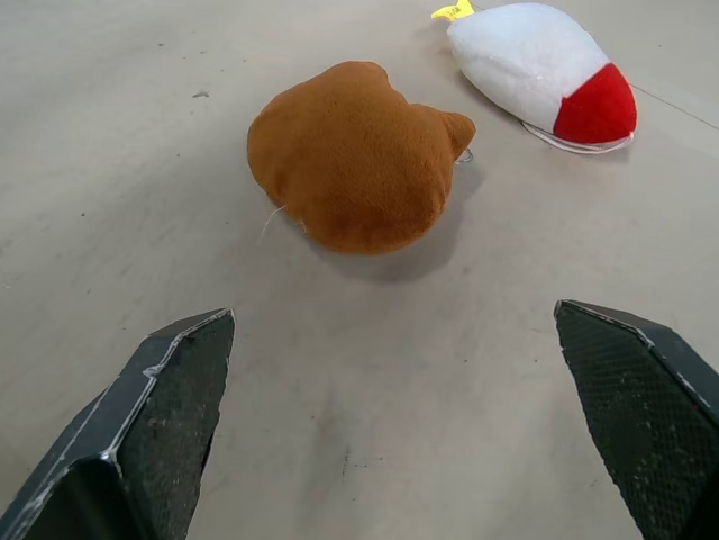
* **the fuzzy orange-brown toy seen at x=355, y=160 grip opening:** 0.084 m.
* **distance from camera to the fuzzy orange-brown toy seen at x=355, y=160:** 0.159 m.
